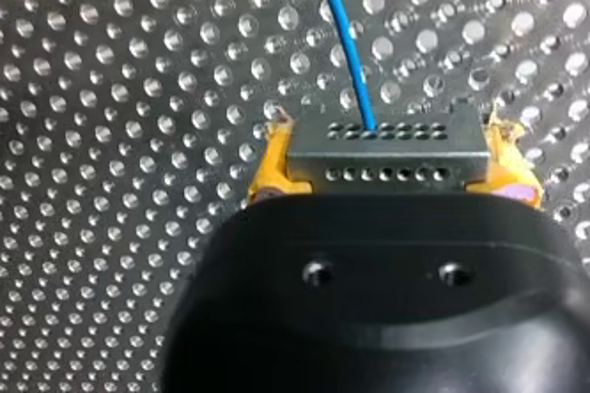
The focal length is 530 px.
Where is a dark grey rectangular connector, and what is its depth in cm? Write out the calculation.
Location: (424, 154)
Edge pixels: (287, 154), (485, 147)
Apparent size = sqrt((485 - 287)^2 + (154 - 147)^2) = 198 px
Physical size: about 4.7 cm
Distance from the camera = focal length * physical size / apparent size = 530 * 4.7 / 198 = 12.6 cm
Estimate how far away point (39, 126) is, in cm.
29.4
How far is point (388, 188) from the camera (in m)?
0.129
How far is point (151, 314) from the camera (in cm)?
34.3
